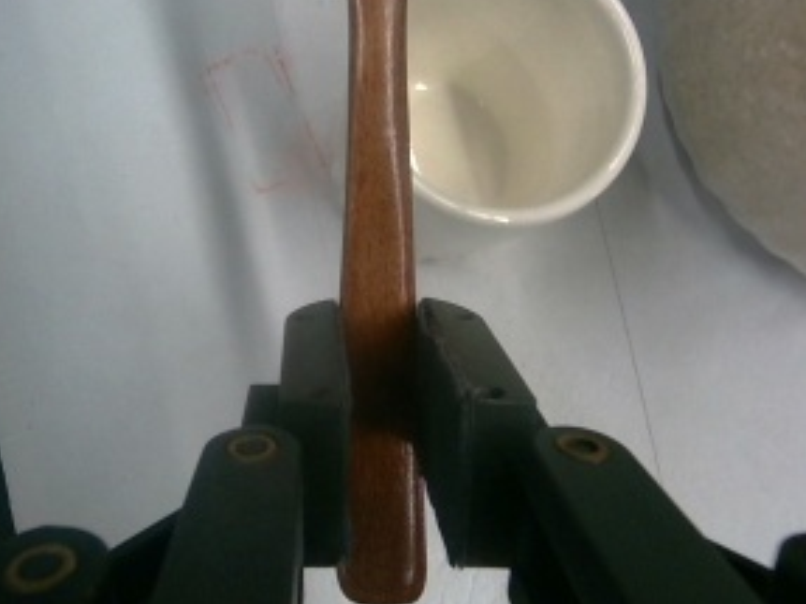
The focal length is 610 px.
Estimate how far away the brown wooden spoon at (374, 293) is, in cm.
9.2
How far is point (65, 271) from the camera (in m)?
0.187
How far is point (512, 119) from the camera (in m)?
0.180
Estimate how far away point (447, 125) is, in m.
0.196
